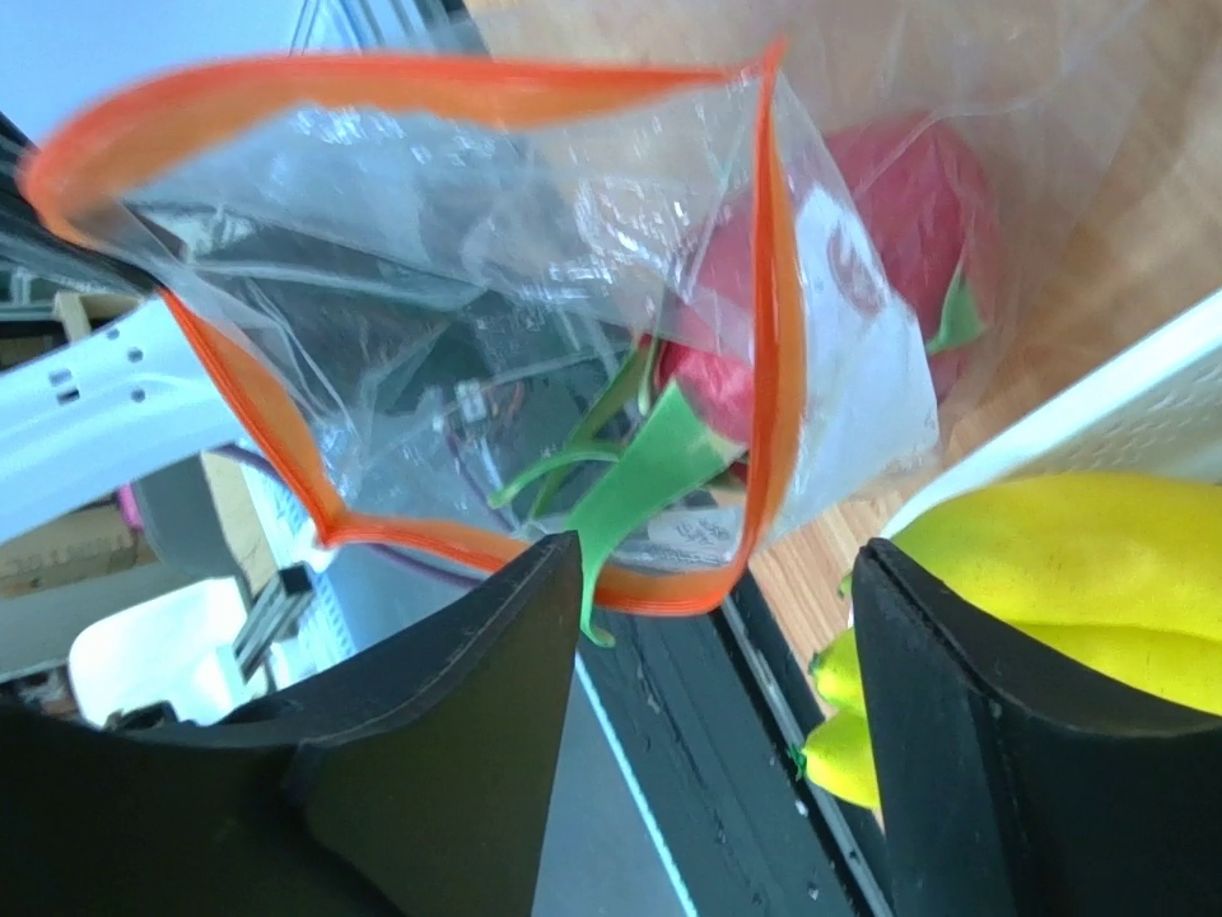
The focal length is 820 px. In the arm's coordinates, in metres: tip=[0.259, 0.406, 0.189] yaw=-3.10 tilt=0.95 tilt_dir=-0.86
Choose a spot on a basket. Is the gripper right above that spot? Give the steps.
Basket: at (1180, 412)
Going straight down, the gripper lands at: (775, 528)
Error right in the picture: about 0.050 m
Error up in the picture: about 0.017 m
Picture right, in the arm's axes = (cos(yaw), sin(yaw)) = (cos(-3.10), sin(-3.10)) = (-0.999, -0.042)
Picture up, in the arm's axes = (-sin(yaw), cos(yaw)) = (0.042, -0.999)
Move = error right * picture right + error up * picture up = 0.050 * (-0.999, -0.042) + 0.017 * (0.042, -0.999) = (-0.049, -0.019) m
Target = tip + move = (0.259, 0.406) + (-0.049, -0.019) = (0.210, 0.387) m
Length of the move = sqrt((-0.049)^2 + (-0.019)^2) = 0.053 m
Lined up (within 0.02 m)? 0.053 >= 0.02, so no
